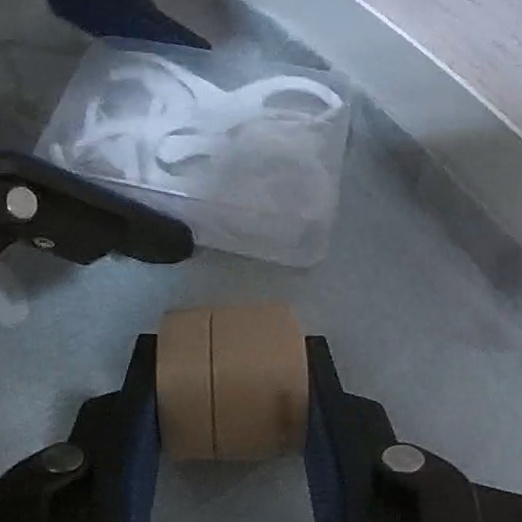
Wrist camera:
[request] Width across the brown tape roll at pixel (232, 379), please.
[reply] The brown tape roll at pixel (232, 379): about 3.0 centimetres.
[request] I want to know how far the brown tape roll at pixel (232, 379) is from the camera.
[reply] Its depth is about 10.5 centimetres.
